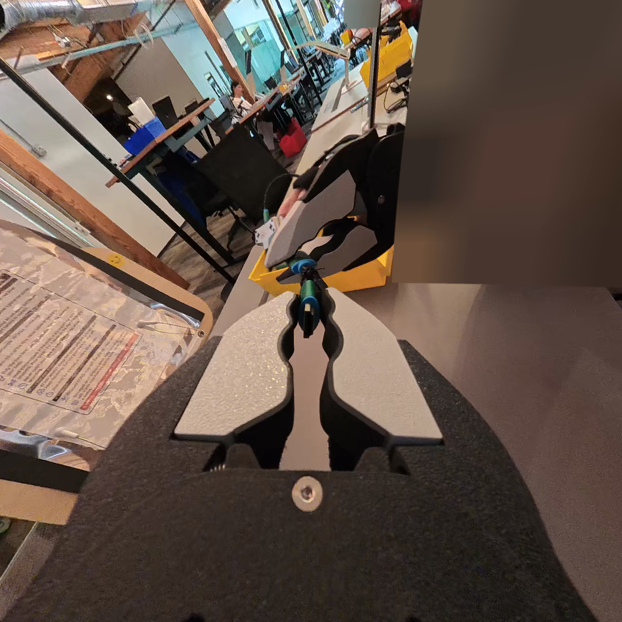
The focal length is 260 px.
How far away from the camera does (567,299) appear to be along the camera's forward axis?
32.4 centimetres

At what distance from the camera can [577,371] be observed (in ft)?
0.907

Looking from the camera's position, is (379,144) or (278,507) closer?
(278,507)

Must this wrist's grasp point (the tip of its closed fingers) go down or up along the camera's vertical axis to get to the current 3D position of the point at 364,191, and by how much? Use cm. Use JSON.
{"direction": "up", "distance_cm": 8.6}

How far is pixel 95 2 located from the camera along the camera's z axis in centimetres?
322.8

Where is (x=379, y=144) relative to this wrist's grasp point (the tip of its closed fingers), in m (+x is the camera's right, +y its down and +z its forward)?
(0.050, -0.110, 0.043)

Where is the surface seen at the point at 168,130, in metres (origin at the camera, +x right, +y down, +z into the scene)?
(-1.090, -1.388, 2.003)

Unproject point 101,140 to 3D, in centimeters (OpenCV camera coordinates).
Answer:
(-364.6, -297.9, 454.9)

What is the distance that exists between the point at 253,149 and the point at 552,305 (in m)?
1.666

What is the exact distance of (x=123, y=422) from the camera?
0.350 m

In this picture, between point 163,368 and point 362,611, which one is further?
point 163,368

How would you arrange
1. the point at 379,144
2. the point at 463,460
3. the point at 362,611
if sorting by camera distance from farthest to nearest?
the point at 379,144, the point at 463,460, the point at 362,611

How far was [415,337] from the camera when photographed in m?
0.398

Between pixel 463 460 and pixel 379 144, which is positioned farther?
pixel 379 144

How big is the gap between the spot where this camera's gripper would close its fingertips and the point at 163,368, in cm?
36.2

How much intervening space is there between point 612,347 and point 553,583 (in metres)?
0.361

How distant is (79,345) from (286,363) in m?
0.413

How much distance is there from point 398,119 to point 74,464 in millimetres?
1425

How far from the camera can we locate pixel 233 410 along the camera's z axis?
69 mm

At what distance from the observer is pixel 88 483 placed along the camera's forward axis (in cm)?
5.4

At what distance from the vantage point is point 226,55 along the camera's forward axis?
4.907 metres

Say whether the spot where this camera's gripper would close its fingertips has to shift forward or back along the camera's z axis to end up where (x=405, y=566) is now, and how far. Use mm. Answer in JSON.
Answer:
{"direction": "back", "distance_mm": 103}

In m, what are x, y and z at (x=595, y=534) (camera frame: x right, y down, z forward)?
(0.227, 0.178, 0.208)

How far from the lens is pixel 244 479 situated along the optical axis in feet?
0.169

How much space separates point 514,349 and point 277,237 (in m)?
0.317

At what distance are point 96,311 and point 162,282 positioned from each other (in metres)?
0.110

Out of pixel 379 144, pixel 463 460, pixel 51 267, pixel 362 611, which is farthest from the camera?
pixel 51 267
